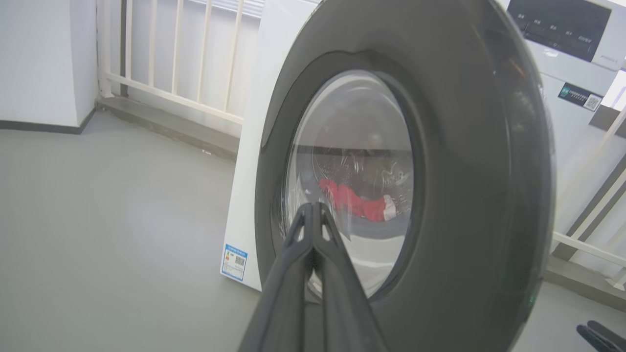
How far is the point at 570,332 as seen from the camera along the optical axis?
2.994ft

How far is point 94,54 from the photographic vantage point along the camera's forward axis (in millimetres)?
1330

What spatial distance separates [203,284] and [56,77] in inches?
52.89

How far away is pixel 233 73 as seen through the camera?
132.0 centimetres

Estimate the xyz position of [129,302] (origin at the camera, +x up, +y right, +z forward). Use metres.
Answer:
(-0.276, -0.449, 0.567)

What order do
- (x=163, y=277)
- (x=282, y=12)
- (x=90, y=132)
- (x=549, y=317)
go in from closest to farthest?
(x=282, y=12) < (x=163, y=277) < (x=549, y=317) < (x=90, y=132)

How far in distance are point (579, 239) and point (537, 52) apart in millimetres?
1549

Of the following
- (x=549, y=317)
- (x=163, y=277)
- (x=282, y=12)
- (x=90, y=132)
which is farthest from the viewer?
(x=90, y=132)

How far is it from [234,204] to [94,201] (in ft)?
2.158

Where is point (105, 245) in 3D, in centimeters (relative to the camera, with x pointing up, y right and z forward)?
(-16.6, -62.0, 69.0)

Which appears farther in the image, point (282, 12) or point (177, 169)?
point (177, 169)

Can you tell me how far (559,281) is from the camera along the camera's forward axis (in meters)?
1.223

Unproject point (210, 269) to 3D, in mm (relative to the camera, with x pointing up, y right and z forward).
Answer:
(-245, -314, 724)

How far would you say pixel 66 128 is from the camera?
47.26 inches

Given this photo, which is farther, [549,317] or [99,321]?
[549,317]

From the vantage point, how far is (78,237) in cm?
68.2

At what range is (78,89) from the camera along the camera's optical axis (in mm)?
1214

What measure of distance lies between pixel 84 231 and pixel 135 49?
1.215 meters

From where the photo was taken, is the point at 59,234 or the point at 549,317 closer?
the point at 59,234

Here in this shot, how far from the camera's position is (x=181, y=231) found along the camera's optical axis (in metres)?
0.833

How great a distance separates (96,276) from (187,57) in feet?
4.042

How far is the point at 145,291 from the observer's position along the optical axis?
60.5 centimetres

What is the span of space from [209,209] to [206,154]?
60.3 centimetres
